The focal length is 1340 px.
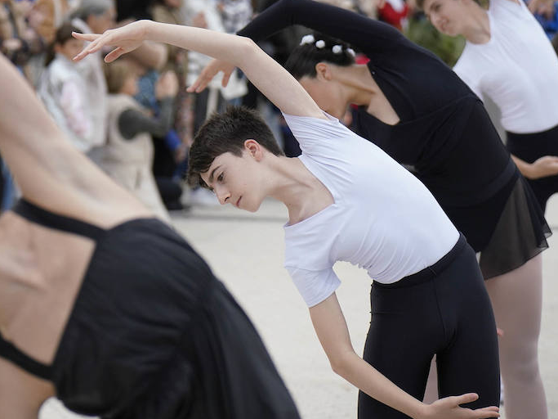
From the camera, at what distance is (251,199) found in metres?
3.31

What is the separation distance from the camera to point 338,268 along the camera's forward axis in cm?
941

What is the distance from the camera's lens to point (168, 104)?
11.6 metres

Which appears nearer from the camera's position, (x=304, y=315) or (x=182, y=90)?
(x=304, y=315)

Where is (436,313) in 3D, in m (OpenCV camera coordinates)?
(0.42, 0.28, 3.65)

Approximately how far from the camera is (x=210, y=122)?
11.1 feet

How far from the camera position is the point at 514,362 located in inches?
185

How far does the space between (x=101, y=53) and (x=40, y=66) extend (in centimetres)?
82

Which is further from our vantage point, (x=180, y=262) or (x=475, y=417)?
(x=475, y=417)

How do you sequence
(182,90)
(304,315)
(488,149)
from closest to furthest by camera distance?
(488,149)
(304,315)
(182,90)

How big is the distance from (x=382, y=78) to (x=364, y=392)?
3.85 ft

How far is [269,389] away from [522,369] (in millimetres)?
2413

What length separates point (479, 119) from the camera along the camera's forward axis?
4.50m

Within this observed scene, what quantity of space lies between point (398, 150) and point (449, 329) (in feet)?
3.10

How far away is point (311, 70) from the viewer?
4.34 m

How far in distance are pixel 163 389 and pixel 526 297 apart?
2.64 meters

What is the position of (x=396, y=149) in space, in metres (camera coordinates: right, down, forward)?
(0.38, -0.20, 4.46)

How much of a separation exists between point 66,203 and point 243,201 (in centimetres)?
108

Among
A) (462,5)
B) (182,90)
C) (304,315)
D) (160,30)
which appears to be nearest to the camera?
(160,30)

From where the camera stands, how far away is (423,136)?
4422 mm

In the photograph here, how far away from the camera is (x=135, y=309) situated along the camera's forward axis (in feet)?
7.37

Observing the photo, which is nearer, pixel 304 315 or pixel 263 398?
pixel 263 398

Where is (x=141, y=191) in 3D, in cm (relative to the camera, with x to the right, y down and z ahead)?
(-89, -11, 869)
